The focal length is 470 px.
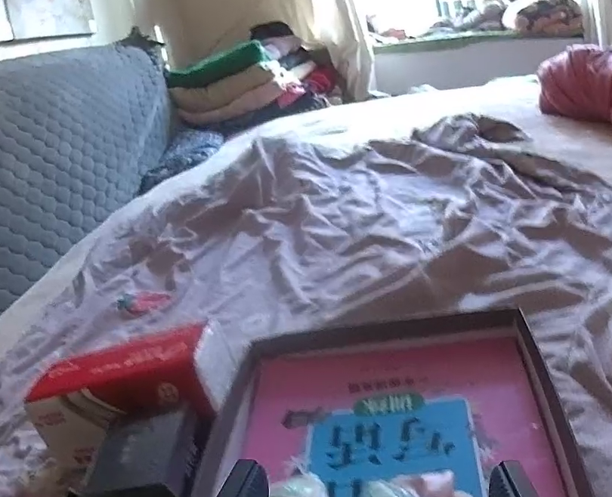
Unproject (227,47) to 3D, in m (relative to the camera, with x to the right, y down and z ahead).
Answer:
(-0.519, -1.272, 2.718)

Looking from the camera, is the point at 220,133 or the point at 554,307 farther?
the point at 220,133

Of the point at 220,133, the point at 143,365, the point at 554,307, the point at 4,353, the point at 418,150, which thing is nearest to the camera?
the point at 143,365

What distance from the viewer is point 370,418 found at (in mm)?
309

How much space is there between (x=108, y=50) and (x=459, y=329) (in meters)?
1.792

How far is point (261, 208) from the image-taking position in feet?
2.591

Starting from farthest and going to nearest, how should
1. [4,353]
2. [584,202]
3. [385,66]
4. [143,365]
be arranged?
[385,66] → [4,353] → [584,202] → [143,365]

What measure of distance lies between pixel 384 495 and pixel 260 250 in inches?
19.42

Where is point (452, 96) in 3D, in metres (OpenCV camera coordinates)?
(0.488, -0.555, 1.532)

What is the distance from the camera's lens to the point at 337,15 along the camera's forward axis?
8.121ft

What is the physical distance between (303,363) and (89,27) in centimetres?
199.8

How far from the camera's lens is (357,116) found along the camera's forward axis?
151.5 cm

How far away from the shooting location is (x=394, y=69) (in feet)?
9.297

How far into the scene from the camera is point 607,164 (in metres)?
0.687

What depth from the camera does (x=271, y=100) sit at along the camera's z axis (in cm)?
193.7

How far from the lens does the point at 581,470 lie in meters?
0.191

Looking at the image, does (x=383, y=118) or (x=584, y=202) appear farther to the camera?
(x=383, y=118)

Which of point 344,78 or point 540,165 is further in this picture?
point 344,78

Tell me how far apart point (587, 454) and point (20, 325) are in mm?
822

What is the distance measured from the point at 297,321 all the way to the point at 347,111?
53.07 inches

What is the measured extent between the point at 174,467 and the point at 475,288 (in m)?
0.319

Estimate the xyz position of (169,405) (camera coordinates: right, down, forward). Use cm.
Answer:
(-9.8, 10.4, 30.2)

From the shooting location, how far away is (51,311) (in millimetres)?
673
